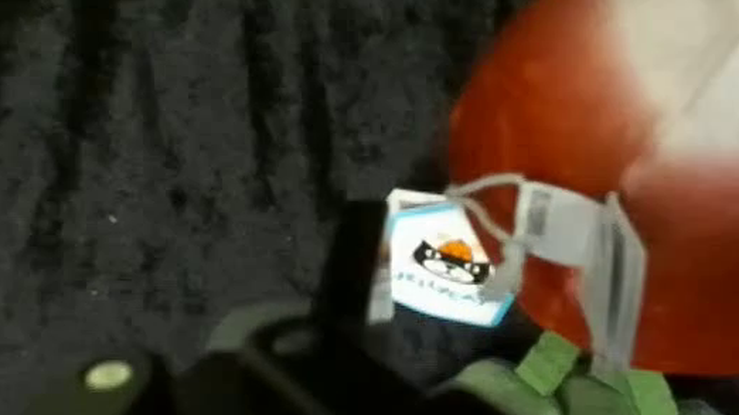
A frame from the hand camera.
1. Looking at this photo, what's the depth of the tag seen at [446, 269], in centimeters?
Approximately 25.6 cm.
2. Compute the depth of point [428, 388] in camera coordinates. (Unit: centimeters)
Approximately 27.9 cm.
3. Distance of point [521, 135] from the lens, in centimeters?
Approximately 17.1 cm.
